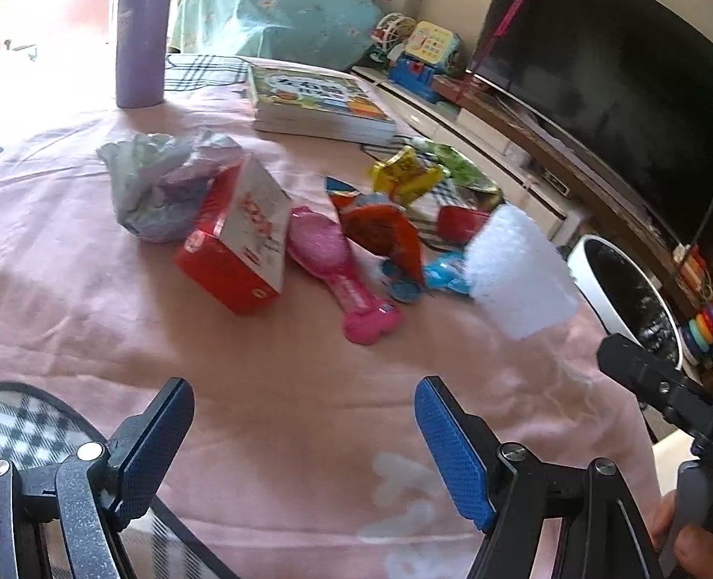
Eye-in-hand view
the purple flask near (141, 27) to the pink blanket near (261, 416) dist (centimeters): 39
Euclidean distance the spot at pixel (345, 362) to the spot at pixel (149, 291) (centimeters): 11
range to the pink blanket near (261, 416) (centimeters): 15
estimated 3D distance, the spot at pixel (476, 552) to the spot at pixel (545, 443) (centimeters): 9
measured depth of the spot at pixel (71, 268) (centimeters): 16
